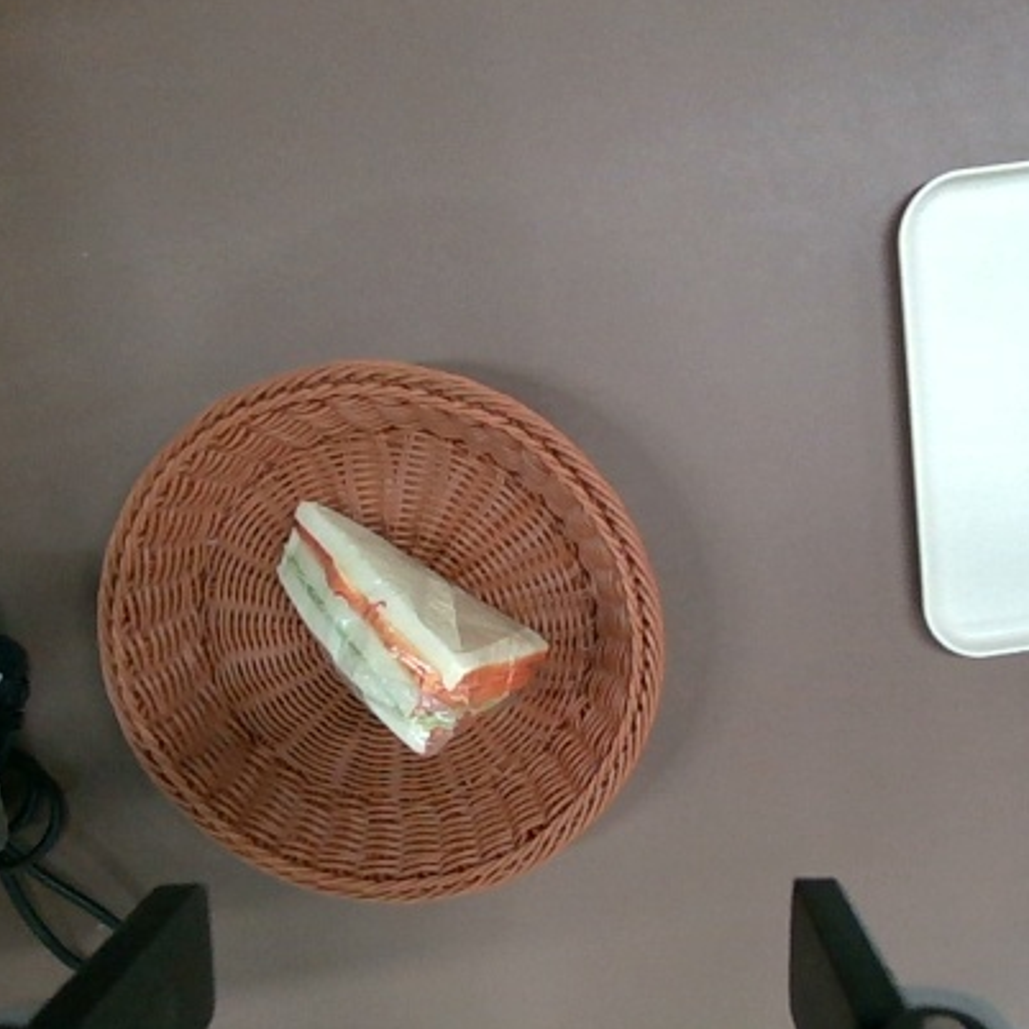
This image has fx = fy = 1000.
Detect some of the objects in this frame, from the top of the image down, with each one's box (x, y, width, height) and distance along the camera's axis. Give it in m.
brown wicker basket: [100, 363, 563, 538], 0.561 m
wrapped sandwich: [279, 502, 269, 251], 0.450 m

